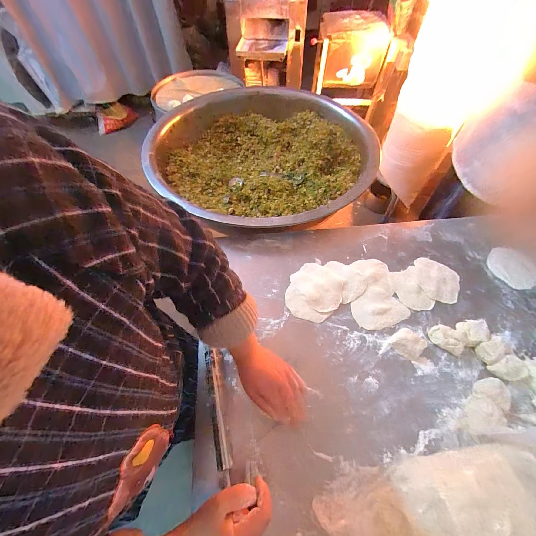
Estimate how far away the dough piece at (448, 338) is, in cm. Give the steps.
Edge pixels: (429, 329), (464, 348)
Real size ~ 8.2 cm
Apparent size = sqrt((464 - 429)**2 + (348 - 329)**2) = 40 px
Focal length ~ 240 px
Depth = focal length * real size / apparent size = 240 * 8.2 / 40 = 49.2 cm
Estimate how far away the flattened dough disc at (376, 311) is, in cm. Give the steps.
Edge pixels: (359, 327), (395, 297)
Real size ~ 10.3 cm
Apparent size = sqrt((395 - 359)**2 + (327 - 297)**2) = 47 px
Depth = focal length * real size / apparent size = 240 * 10.3 / 47 = 52.6 cm
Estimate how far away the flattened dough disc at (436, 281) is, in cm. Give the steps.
Edge pixels: (413, 264), (459, 285)
Real size ~ 12.1 cm
Apparent size = sqrt((459 - 413)**2 + (285 - 264)**2) = 51 px
Depth = focal length * real size / apparent size = 240 * 12.1 / 51 = 56.9 cm
